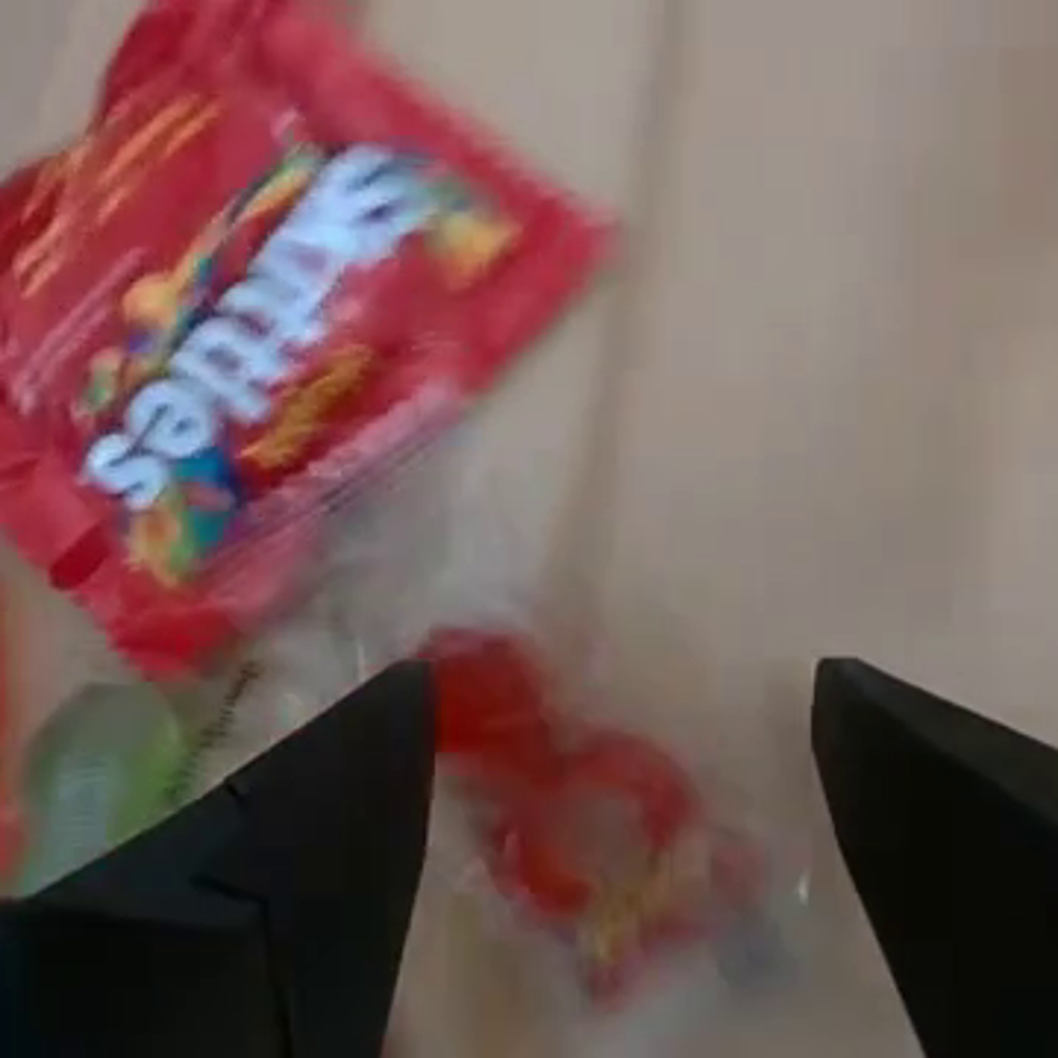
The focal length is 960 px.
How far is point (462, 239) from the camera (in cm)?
12.2
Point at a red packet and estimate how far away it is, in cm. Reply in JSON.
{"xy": [251, 283], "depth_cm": 11.7}
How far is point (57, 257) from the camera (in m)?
0.121
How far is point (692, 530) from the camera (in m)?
0.120
